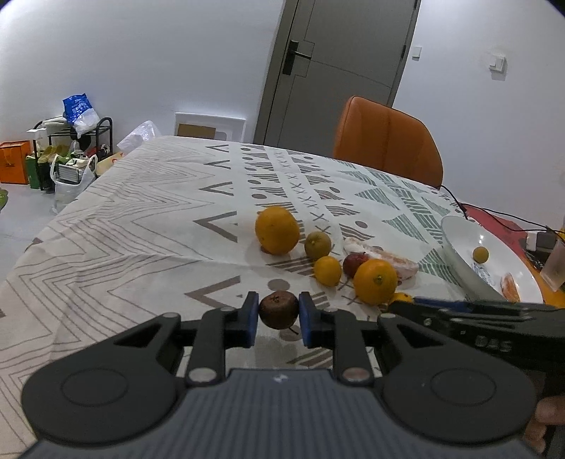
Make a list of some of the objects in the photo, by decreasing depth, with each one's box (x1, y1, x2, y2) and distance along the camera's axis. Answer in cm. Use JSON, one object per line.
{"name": "black metal rack", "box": [33, 117, 113, 190], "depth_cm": 131.8}
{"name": "white plastic bag", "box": [117, 120, 161, 155], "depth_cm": 129.2}
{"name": "white plastic bag", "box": [73, 108, 100, 138], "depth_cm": 118.1}
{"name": "white plastic bag", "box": [50, 155, 97, 214], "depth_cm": 113.2}
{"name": "blue plastic bag", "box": [63, 94, 100, 138], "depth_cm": 113.0}
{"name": "brown leather chair", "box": [333, 96, 443, 188], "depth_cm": 74.6}
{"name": "white bowl", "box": [441, 215, 543, 303], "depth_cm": 33.2}
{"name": "small yellow fruit", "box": [472, 246, 489, 264], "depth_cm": 30.3}
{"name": "small yellow fruit", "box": [304, 231, 332, 261], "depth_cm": 23.4}
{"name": "orange fruit", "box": [255, 206, 300, 255], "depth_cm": 22.1}
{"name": "orange fruit", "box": [313, 256, 342, 287], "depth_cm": 21.3}
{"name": "small yellow fruit", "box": [389, 292, 414, 304], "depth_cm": 19.7}
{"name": "orange fruit", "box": [353, 259, 398, 305], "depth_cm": 19.5}

